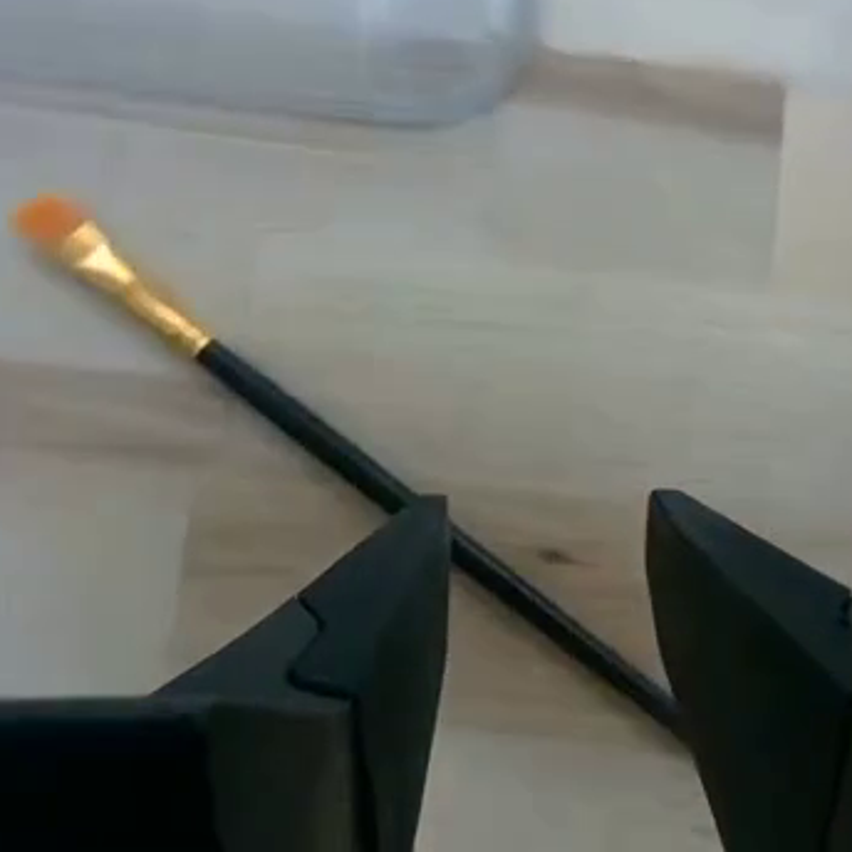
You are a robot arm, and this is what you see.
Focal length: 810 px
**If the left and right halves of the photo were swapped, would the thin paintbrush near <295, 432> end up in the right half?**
yes

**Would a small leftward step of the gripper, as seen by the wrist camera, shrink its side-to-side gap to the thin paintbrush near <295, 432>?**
yes

